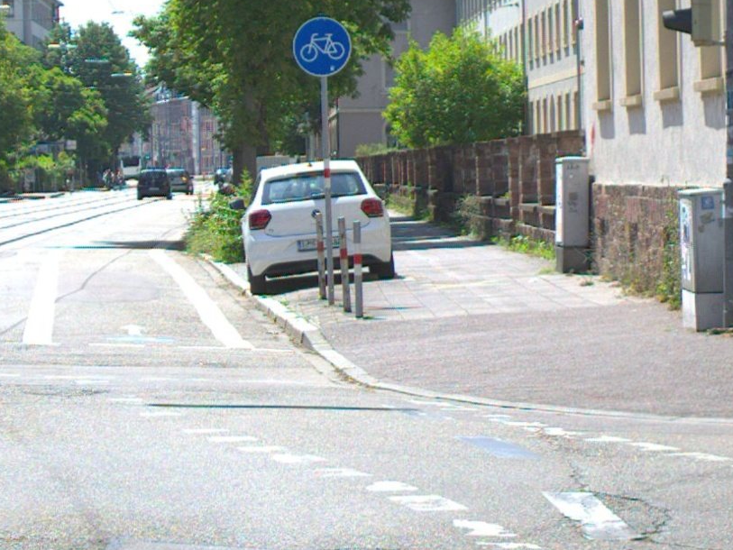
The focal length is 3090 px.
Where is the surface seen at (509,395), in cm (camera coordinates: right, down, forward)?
(97, 81, 2101)

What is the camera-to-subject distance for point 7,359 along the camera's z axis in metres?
24.1

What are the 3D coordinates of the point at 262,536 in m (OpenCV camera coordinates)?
(-0.43, 1.07, 12.80)

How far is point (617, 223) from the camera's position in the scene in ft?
114

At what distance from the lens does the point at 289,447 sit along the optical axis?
646 inches

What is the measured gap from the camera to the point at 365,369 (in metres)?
24.1

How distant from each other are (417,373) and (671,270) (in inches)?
261

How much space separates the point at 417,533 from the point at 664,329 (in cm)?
1239

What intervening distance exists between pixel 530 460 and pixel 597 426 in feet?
9.90

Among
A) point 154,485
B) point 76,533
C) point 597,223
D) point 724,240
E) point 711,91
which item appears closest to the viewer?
point 76,533

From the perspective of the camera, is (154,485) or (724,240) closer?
(154,485)

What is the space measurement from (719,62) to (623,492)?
12.9m

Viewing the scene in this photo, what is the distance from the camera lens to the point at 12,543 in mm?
12197

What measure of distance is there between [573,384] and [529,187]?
2818 centimetres

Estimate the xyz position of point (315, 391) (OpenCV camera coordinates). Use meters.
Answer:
(-0.36, 0.81, 21.53)

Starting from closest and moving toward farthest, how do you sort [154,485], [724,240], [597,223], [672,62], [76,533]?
[76,533]
[154,485]
[724,240]
[672,62]
[597,223]

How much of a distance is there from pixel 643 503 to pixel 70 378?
8.98m

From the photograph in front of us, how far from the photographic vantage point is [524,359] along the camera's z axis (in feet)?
77.3

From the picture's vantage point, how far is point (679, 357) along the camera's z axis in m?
22.5

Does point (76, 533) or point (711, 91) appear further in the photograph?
point (711, 91)

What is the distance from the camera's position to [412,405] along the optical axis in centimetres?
2023

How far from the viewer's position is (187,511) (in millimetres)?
13563
